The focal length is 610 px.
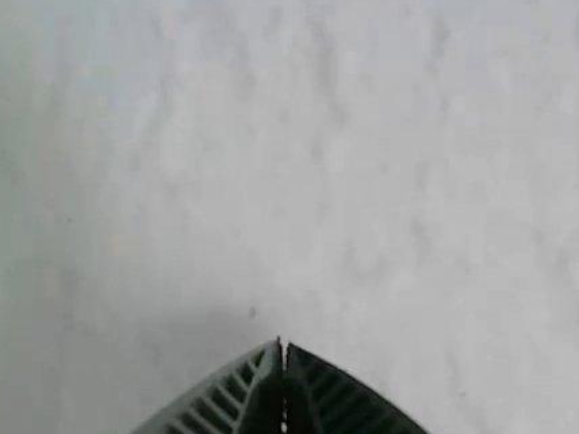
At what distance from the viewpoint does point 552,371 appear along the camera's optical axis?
0.454ft

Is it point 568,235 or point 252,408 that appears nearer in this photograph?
point 252,408

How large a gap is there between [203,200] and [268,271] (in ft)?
0.09

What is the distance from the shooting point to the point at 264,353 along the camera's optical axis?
0.401ft

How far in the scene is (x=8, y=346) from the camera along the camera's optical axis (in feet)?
0.53

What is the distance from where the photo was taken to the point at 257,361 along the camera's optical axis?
0.12m

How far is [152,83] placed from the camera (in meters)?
0.17

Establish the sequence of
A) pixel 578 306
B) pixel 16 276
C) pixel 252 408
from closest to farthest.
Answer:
1. pixel 252 408
2. pixel 578 306
3. pixel 16 276

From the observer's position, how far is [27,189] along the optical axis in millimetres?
171

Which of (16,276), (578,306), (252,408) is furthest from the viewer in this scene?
(16,276)

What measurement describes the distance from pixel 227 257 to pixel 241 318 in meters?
0.02

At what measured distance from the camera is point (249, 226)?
159mm

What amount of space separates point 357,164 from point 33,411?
0.339 ft

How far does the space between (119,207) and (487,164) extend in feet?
0.32

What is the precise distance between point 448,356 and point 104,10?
0.447 ft

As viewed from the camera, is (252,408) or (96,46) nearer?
(252,408)

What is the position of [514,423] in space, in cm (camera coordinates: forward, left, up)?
(13.7, -5.2, -4.7)

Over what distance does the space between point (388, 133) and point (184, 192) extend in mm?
56

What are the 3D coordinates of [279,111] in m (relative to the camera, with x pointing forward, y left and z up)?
(0.166, 0.003, 0.028)

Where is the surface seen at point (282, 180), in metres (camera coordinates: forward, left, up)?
(0.161, 0.002, 0.010)

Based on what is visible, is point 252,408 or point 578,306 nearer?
point 252,408

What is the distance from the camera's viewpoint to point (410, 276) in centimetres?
14.9

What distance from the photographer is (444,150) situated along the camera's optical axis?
15.6 cm
